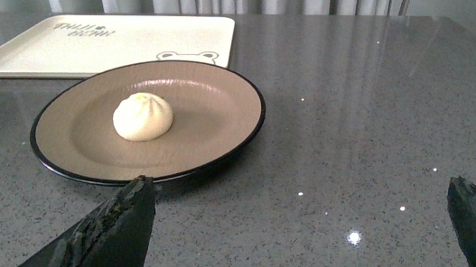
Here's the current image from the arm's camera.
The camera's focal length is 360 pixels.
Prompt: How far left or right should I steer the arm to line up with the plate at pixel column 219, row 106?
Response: Roughly 6.0 cm to the left for the plate at pixel column 219, row 106.

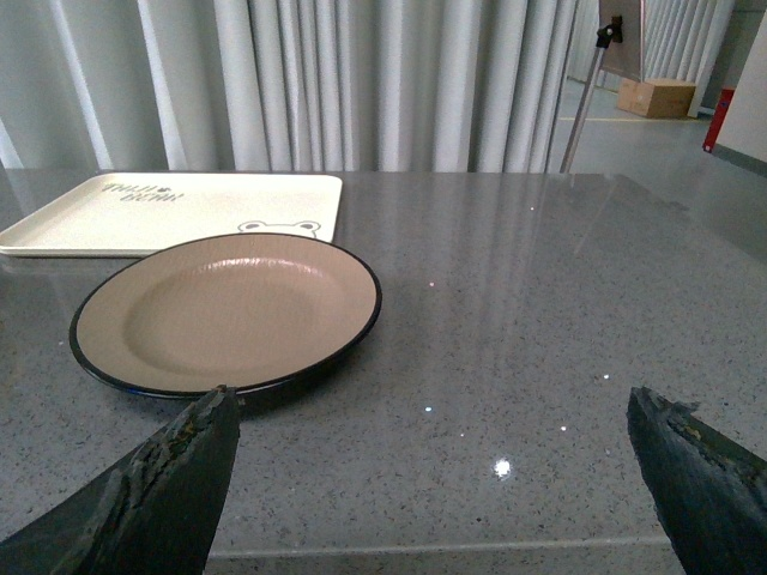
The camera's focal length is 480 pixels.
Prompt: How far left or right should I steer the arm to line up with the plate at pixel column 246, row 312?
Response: Roughly 12.6 cm to the left for the plate at pixel column 246, row 312.

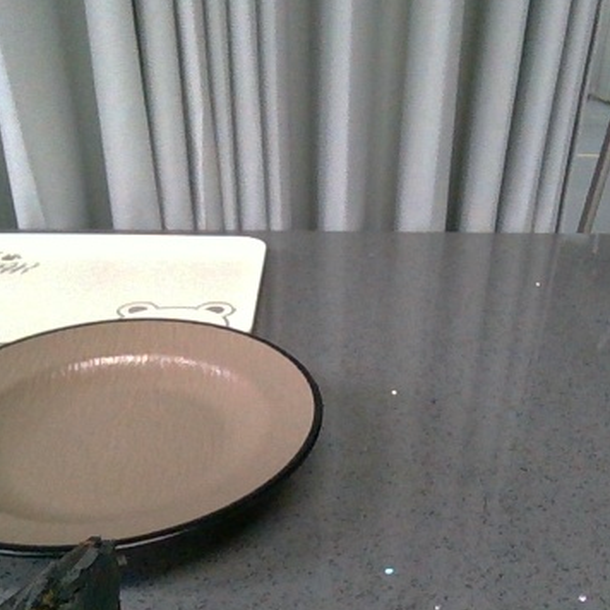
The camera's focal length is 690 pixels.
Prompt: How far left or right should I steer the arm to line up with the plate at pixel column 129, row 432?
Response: Roughly 12.6 cm to the left for the plate at pixel column 129, row 432.

